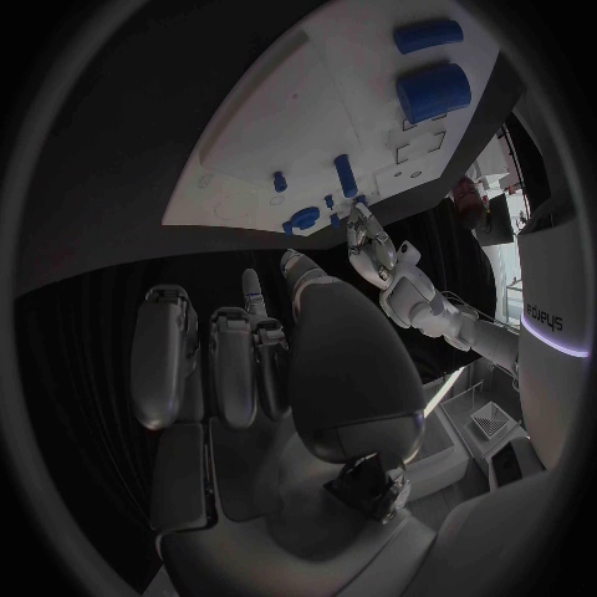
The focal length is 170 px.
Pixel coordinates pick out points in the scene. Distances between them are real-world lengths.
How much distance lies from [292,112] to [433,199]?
0.627m

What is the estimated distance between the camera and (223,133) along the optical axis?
0.290 feet

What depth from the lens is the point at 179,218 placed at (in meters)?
0.174

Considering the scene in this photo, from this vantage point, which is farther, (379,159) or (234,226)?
(234,226)

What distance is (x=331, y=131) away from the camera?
0.116 metres

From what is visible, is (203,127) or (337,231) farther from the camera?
(337,231)

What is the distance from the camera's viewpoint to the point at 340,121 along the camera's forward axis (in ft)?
0.351

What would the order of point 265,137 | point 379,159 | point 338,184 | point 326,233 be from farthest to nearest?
point 326,233
point 338,184
point 379,159
point 265,137

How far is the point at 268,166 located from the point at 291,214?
16.9cm

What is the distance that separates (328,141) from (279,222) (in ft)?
0.654

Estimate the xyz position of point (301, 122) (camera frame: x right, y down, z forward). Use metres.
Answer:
(0.005, -0.108, 0.101)

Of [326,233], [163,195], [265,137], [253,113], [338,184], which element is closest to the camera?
[253,113]

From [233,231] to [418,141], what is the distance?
1.018 ft

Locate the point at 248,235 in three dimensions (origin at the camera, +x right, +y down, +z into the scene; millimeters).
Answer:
(-99, -106, 337)

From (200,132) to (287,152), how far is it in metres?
0.077

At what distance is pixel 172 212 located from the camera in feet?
0.515

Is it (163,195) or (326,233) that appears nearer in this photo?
(163,195)

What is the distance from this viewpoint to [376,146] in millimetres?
162

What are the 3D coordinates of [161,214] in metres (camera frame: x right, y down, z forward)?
(-0.163, -0.082, 0.155)

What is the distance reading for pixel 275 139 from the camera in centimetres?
11.1

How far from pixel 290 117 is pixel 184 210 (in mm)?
151

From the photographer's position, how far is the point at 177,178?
125 mm

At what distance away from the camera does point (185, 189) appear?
0.450ft
